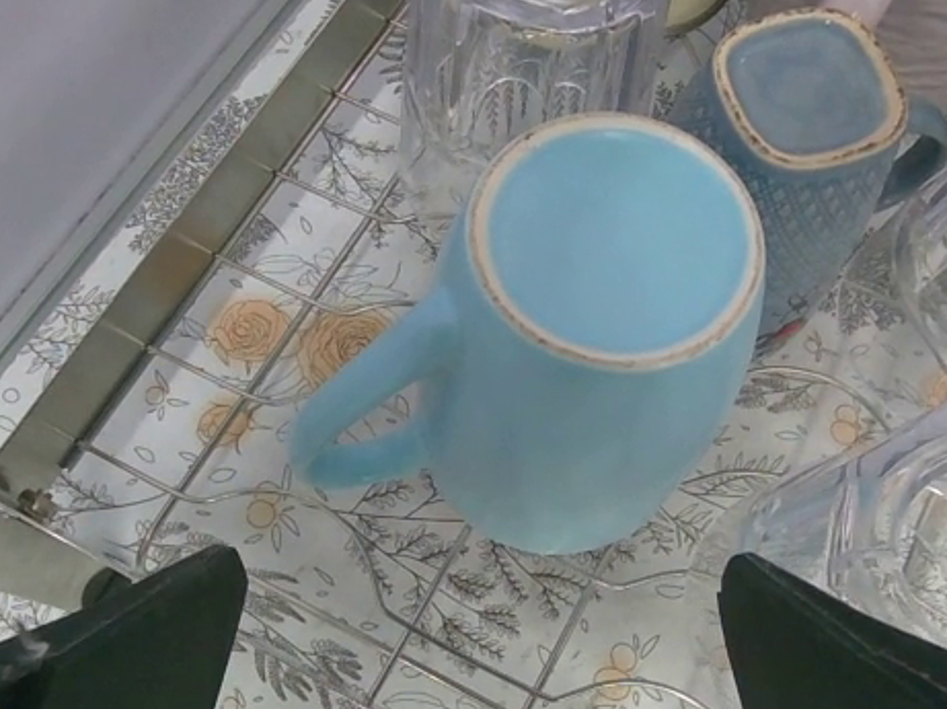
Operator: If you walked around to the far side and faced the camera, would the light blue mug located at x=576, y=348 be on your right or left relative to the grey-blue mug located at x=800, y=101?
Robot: Right.
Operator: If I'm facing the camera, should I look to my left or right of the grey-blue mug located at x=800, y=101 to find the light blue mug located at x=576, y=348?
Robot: Right.
